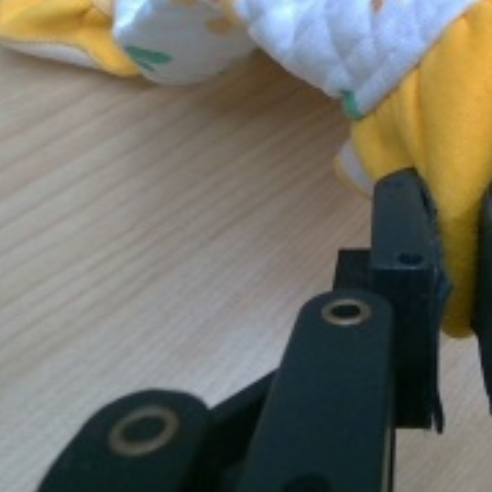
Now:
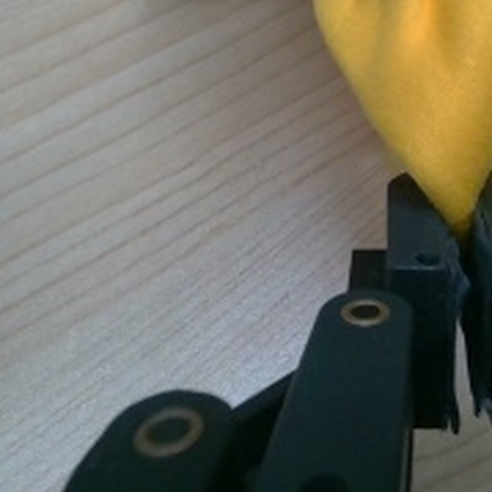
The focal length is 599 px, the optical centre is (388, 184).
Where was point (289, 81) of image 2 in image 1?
[205, 160]
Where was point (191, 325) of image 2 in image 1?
[138, 349]
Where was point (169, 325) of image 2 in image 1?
[121, 350]
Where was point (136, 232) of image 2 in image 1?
[91, 283]
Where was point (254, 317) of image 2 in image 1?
[186, 338]
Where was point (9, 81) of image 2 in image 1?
out of view
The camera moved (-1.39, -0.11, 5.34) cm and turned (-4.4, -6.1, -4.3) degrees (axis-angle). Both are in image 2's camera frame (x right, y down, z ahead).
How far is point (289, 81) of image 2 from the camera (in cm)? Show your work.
Same point in image 1: (205, 160)
Lens distortion: small
Corrected for the turn = (205, 160) rotated by (4.4, 6.1, 4.3) degrees = (276, 104)
Shift in y = 104 − 81 = 23 px
Pixels from centre = 104 − 184 = -80 px
Depth = (focal length × move down − pixels from centre × move ahead) / shift = (599 × (-0.11) − (-80) × 5.34) / 23 = (-65.89 − (-427.2)) / 23 = 361.31 / 23 = 15.7 cm
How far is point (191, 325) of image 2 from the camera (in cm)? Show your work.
Same point in image 1: (138, 349)
Lens distortion: small
Corrected for the turn = (138, 349) rotated by (4.4, 6.1, 4.3) degrees = (204, 279)
Shift in y = 279 − 325 = -46 px
Pixels from centre = 279 − 184 = 95 px
Depth = (focal length × move down − pixels from centre × move ahead) / shift = (599 × (-0.11) − 95 × 5.34) / (-46) = (-65.89 − 507.3) / (-46) = -573.19 / (-46) = 12.5 cm
